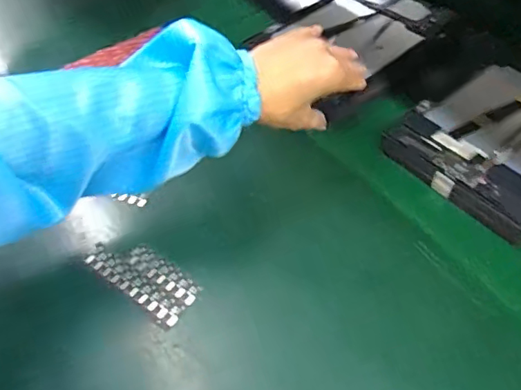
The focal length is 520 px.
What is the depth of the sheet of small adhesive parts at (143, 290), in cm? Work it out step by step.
Edges: (98, 247), (182, 316)
Physical span ≈ 8.7 cm
Span in the image = √((182 − 98)² + (316 − 247)²) = 109 px
Distance = focal length × physical span / span in the image = 520 × 8.7 / 109 = 41.5 cm
